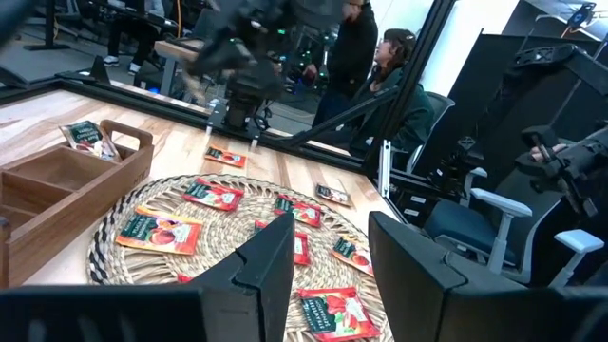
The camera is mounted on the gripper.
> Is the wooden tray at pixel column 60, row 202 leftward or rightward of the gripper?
Left, that's it.
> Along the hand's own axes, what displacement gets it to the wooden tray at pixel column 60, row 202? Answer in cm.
Shift 23 centimeters left, 6 centimeters down and 15 centimeters forward.
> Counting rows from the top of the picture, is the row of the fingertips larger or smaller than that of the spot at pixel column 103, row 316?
The row number is smaller for the fingertips.
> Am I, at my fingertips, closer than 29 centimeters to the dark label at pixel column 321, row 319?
yes
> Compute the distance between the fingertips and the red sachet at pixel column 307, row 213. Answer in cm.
I estimate 39 centimeters.
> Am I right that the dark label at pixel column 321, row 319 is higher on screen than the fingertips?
No.
